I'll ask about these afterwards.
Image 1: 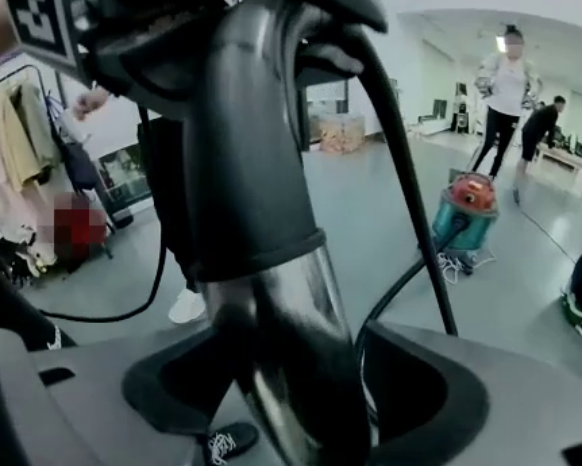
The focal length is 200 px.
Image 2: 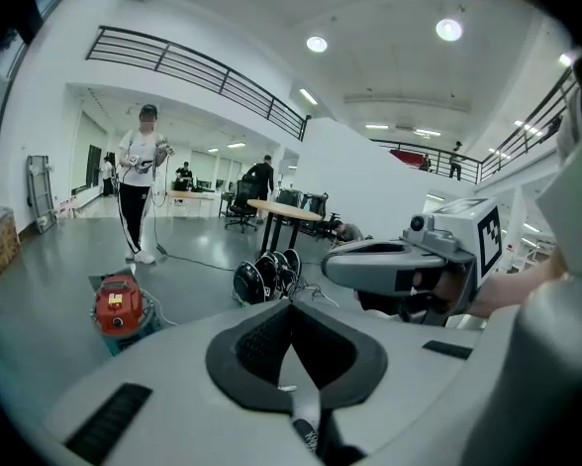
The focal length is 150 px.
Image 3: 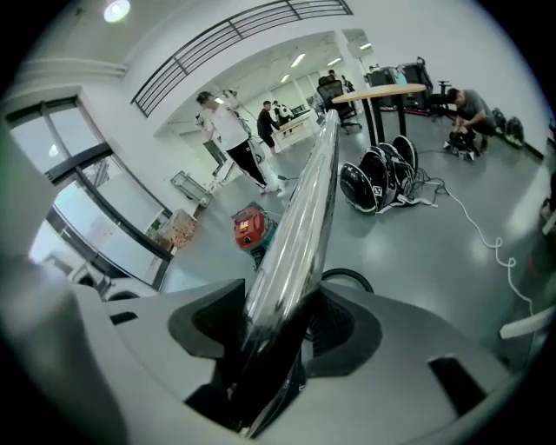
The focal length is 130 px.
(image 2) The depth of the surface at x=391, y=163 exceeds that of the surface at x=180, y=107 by one hundred eleven centimetres.
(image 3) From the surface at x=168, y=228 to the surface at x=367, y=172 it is three hundred two centimetres.
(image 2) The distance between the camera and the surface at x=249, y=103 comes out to three hundred fourteen centimetres.
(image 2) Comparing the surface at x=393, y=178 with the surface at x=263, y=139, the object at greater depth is the surface at x=263, y=139.
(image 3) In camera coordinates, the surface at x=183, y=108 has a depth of two hundred thirty-seven centimetres.
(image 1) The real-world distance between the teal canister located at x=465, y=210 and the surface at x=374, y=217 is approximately sixty-eight centimetres.
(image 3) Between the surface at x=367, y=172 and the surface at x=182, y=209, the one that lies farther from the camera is the surface at x=182, y=209.
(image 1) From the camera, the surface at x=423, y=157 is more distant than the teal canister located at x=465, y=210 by one hundred seventy-three centimetres.
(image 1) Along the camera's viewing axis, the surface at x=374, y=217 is one hundred forty-four centimetres out.
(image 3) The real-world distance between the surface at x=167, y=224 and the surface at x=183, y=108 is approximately two hundred ninety-six centimetres.
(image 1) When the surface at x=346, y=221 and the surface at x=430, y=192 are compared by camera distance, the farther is the surface at x=430, y=192.
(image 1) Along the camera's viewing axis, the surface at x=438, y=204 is one hundred fifty centimetres out.
